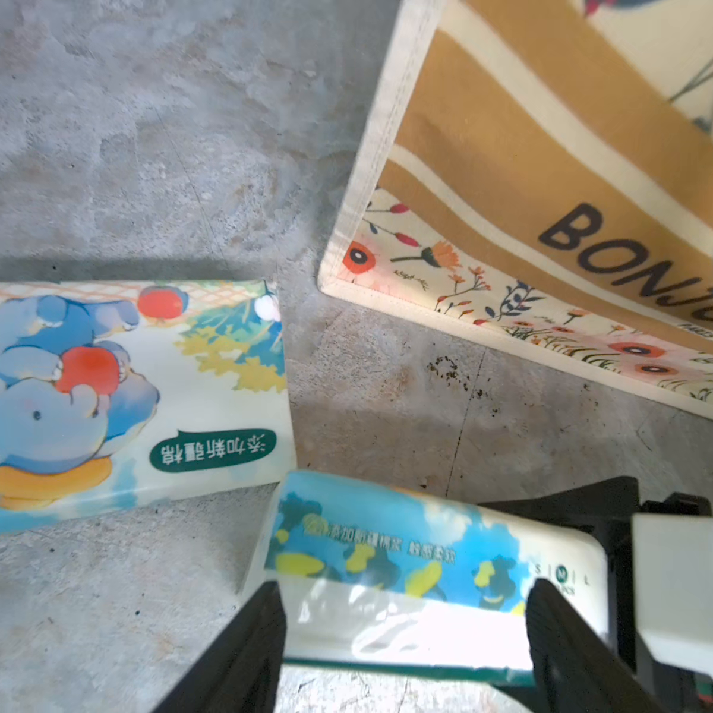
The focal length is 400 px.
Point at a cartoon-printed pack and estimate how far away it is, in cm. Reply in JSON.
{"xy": [71, 399], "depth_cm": 15.0}
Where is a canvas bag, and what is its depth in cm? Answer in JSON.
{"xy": [570, 127], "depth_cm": 11.9}
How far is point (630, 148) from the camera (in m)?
0.12
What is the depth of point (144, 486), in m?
0.15
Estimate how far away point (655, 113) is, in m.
0.11
